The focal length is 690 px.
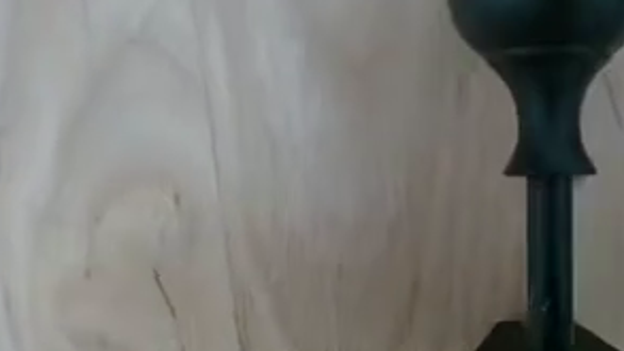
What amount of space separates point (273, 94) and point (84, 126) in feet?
0.092

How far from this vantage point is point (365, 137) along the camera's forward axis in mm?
105

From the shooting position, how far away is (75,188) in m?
0.112

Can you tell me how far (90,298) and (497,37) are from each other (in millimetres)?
73

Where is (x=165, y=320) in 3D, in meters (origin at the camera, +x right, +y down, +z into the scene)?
(-0.022, 0.023, 0.112)

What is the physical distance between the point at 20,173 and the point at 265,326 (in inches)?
1.66

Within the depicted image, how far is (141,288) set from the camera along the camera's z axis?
0.112 m

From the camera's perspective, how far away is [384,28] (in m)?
0.103

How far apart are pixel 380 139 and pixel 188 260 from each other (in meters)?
0.035

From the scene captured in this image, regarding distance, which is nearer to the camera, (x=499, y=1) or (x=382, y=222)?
(x=499, y=1)

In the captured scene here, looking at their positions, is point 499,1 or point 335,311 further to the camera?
point 335,311

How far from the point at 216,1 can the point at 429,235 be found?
0.046 m

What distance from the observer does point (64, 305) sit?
11.4cm

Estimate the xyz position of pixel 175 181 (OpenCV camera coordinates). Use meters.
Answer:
(-0.020, 0.001, 0.110)

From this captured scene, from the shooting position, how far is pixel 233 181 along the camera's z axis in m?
0.109

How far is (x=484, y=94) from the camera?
10.2 centimetres

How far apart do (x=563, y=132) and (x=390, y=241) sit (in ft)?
0.115

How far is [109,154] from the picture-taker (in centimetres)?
11.1

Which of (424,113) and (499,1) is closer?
(499,1)

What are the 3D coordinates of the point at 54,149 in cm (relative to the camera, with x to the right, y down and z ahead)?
(-3.7, -0.3, 11.2)

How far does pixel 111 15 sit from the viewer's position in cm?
10.9
